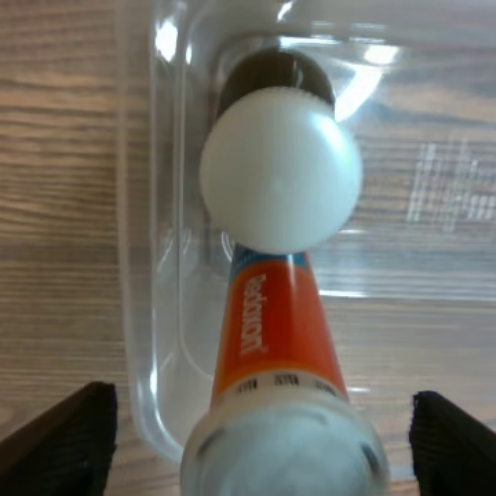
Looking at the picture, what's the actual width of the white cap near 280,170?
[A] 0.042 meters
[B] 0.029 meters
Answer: [B]
